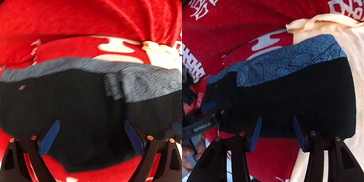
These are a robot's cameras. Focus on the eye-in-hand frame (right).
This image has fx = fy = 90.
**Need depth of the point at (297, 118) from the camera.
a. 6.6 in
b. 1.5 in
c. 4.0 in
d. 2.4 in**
c

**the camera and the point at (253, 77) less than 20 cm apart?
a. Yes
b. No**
a

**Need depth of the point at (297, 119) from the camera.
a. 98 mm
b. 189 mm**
a

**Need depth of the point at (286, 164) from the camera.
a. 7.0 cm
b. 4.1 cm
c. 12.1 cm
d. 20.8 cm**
c

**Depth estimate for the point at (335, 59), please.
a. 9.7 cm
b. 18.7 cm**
a

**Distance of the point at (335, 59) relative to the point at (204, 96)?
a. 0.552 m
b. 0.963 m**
a

